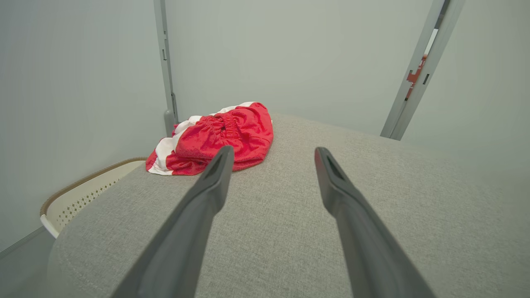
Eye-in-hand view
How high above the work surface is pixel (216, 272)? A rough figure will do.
About 0 mm.
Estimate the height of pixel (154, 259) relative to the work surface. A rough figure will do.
About 160 mm.
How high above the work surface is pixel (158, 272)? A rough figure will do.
About 159 mm.
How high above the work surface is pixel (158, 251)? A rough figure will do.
About 160 mm.
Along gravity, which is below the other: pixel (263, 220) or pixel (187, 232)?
Pixel (263, 220).
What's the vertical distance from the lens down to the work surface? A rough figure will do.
About 220 mm.
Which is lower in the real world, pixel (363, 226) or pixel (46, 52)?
Pixel (46, 52).
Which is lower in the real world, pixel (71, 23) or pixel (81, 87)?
Pixel (81, 87).
